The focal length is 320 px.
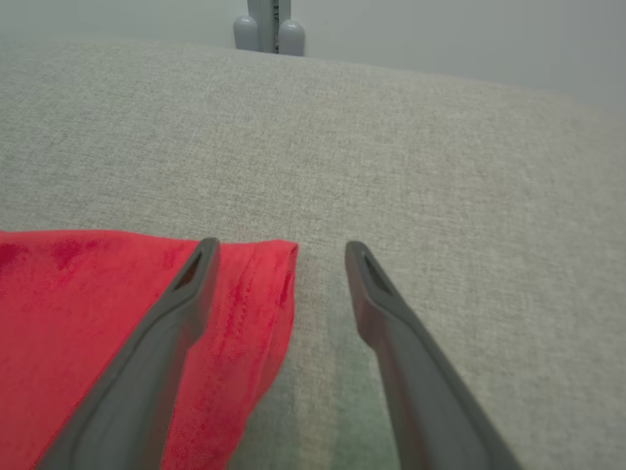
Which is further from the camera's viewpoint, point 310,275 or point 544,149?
point 544,149

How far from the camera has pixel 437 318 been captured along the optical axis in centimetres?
12.6

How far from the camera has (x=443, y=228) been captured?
0.486 feet

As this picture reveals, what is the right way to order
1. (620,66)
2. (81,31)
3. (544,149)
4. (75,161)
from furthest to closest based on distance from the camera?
(81,31)
(620,66)
(544,149)
(75,161)

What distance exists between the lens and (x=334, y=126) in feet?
0.588

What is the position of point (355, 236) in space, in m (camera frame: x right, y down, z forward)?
(0.018, 0.001, 0.141)

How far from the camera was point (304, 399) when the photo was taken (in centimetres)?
10.8

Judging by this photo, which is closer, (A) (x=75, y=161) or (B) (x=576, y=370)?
(B) (x=576, y=370)

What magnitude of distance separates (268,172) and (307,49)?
0.409 meters

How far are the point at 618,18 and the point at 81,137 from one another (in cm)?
56.5

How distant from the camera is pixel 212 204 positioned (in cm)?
14.4

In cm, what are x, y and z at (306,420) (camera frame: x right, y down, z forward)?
(-0.2, 6.2, 10.5)

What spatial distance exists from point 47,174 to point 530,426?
0.756 feet

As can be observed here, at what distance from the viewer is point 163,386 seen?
61mm

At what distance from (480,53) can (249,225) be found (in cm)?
46.3

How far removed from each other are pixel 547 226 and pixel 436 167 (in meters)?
0.057

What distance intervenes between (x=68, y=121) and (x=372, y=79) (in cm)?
18.7

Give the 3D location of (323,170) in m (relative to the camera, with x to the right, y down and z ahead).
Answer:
(0.005, -0.032, 0.160)

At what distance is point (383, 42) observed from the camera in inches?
17.73

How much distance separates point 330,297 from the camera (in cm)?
12.6

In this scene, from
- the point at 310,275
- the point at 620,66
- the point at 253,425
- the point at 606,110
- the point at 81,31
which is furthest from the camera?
the point at 81,31

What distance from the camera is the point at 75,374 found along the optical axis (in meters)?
0.102

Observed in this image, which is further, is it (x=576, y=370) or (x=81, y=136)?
(x=81, y=136)
